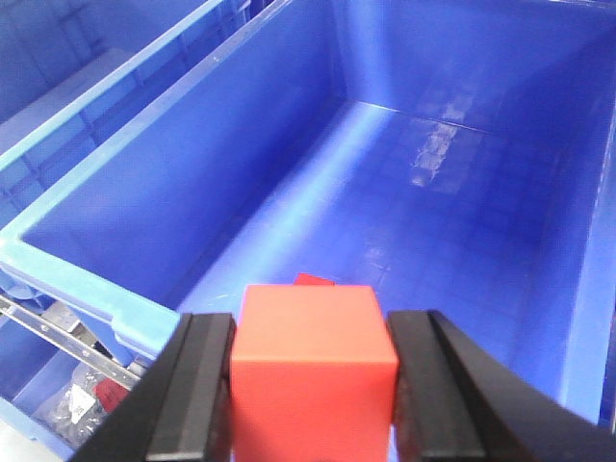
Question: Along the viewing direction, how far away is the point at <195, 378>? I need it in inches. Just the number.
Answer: 3.4

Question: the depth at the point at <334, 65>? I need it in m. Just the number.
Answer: 0.623

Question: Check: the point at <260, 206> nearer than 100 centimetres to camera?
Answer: Yes.

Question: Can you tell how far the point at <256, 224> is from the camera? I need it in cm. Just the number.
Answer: 51.0

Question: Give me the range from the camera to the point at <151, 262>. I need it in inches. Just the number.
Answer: 16.8

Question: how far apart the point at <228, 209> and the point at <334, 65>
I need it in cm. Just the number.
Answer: 25.1

